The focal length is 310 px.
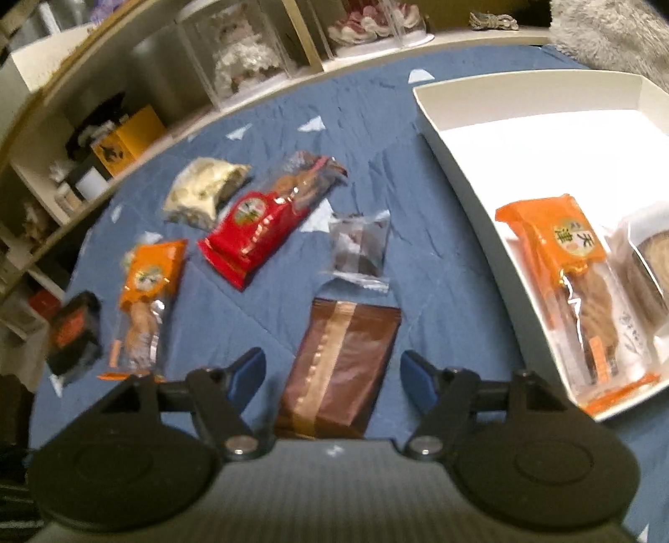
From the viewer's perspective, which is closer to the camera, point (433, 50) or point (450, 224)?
point (450, 224)

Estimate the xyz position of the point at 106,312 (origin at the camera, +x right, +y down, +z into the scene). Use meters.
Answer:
(-0.234, 0.031, 0.253)

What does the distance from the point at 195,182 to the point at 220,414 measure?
10.84 inches

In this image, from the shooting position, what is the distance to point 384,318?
15.9 cm

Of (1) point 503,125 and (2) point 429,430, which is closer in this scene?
(2) point 429,430

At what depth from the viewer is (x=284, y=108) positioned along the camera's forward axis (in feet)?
1.22

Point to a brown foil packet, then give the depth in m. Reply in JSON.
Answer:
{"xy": [338, 367], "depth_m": 0.149}

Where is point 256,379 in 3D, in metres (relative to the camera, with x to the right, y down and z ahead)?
(-0.032, 0.039, 0.118)

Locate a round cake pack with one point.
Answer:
(644,267)

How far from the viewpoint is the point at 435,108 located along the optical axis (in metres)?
0.24

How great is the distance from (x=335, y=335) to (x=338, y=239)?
0.210 feet

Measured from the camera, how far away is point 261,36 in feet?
1.27

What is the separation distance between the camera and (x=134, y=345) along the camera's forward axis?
18.8cm

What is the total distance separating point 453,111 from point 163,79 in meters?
0.75

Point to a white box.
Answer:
(443, 138)

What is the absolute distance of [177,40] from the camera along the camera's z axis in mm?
511

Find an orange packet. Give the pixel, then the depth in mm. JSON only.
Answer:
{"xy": [564, 267], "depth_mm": 127}

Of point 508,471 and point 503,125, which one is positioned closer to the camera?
point 508,471

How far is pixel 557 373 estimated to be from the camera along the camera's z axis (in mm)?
91

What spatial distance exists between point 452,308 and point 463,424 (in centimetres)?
11.6

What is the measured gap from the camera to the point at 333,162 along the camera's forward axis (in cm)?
24.4
